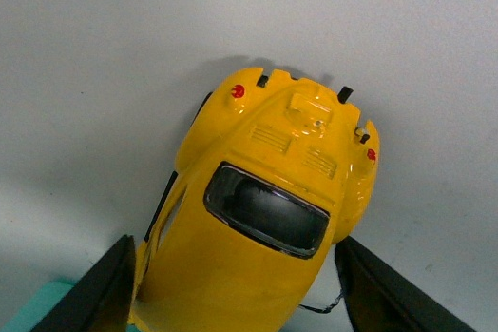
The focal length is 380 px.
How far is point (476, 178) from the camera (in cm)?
10.1
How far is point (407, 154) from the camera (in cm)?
10.3
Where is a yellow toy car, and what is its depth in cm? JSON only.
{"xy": [224, 299], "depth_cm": 8.8}
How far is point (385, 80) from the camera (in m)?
0.095
